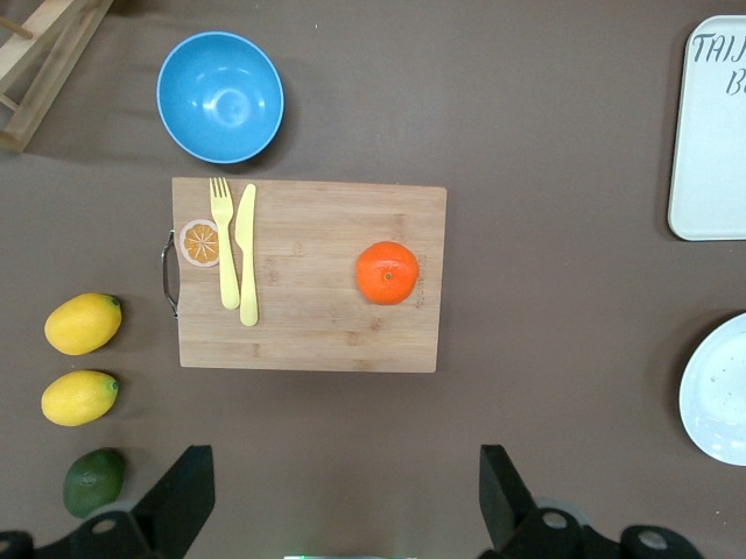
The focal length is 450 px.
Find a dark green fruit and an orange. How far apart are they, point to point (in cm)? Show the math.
Dark green fruit: at (94, 480), depth ≈ 54.9 cm
Orange: at (387, 270), depth ≈ 50.1 cm
Offset across the image ≈ 43.9 cm
Depth offset = 54.9 − 50.1 = 4.8 cm
Total distance = √(offset across the image² + depth offset²) = √(43.9² + 4.8²) = 44.2 cm
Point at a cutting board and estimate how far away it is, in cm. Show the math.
Pixel: (317, 325)
Opposite edges: (179, 271), (441, 280)
Apparent size = √((441 − 179)² + (280 − 271)²) = 262 px
Real size ≈ 32.1 cm
Depth = focal length × real size / apparent size = 450 × 32.1 / 262 = 55.1 cm
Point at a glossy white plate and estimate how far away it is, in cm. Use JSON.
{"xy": [713, 383], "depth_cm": 61.5}
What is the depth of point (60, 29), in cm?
47.5
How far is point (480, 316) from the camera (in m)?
0.589
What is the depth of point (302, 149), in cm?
54.3
